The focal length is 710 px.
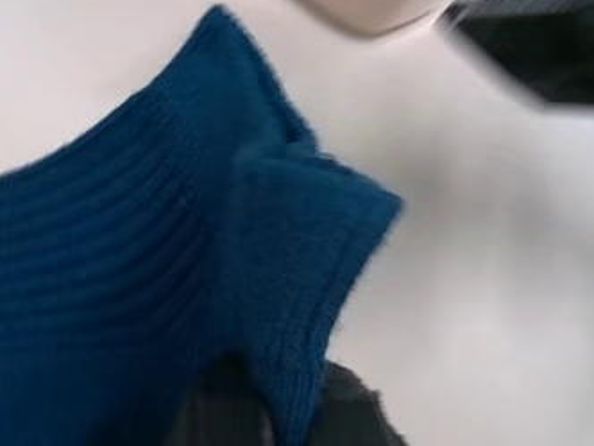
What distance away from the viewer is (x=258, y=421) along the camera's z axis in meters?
0.067

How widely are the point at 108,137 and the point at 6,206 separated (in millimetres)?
22

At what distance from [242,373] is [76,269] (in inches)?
2.12

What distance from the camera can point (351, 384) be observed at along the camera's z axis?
0.073 meters

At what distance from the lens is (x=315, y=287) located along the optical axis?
7.3 centimetres

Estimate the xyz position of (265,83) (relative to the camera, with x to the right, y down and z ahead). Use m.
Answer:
(-0.005, -0.023, 0.119)

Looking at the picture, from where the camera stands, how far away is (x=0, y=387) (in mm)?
106

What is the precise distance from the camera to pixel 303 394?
6.8cm

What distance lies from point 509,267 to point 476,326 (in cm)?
4.8

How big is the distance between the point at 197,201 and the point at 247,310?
0.042 meters

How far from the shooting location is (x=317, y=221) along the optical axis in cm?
7.4

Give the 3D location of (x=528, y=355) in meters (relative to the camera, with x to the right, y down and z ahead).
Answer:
(0.078, 0.045, 0.248)

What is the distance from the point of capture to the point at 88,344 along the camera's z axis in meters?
0.111

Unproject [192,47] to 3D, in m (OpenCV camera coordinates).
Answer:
(-0.019, -0.032, 0.131)

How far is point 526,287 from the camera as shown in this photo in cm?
28.1

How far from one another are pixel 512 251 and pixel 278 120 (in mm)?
203

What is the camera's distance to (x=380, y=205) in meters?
0.075
